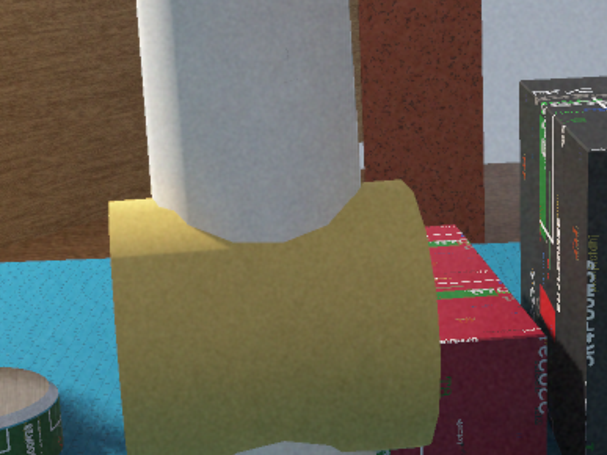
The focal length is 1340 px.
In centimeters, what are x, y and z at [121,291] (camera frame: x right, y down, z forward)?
(-3.9, 1.4, 28.9)

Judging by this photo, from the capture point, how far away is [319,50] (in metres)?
0.30

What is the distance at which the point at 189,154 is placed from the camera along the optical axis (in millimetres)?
300

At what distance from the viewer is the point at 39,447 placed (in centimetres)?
61.4

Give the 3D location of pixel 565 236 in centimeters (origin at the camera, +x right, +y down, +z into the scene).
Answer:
(11.3, 0.4, 58.1)

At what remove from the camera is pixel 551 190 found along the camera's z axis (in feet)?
2.03

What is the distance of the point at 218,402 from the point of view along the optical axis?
0.959ft

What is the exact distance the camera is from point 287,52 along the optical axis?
297 mm

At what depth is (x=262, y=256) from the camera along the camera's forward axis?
0.29 m

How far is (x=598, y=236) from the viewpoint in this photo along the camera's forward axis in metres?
0.53

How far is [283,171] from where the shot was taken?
29.7 centimetres

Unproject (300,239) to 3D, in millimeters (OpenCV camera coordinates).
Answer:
(-1, 3, 298)
